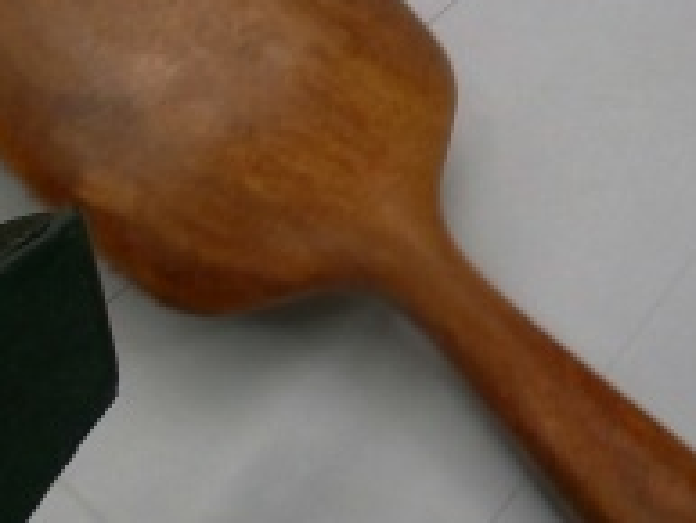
Input: The spot at pixel (37, 124) or the spot at pixel (618, 384), which one's closer?
Output: the spot at pixel (37, 124)
Input: What's the z-distance of the spot at pixel (578, 402) from the camera? (in mm) Roughly is fine. Say it as you would aloud.
Output: one hundred fifty millimetres
Input: I'd like to know which is nearer the camera: the spot at pixel (434, 431) or the spot at pixel (467, 91).
Output: the spot at pixel (434, 431)
Input: depth of the spot at pixel (322, 113)
(in mm) Roughly is fine. Say it as you would aloud.
Output: one hundred fifty millimetres
Input: Please estimate how far the spot at pixel (37, 124) lies from the spot at pixel (467, 91). (in mm) Roughly is fine. Say it as you would aloud.
Output: one hundred five millimetres
Input: Please report the distance between the lens and the spot at pixel (337, 463). (in mm) Roughly is fine. Say it as you would aloud.
Output: one hundred sixty-five millimetres
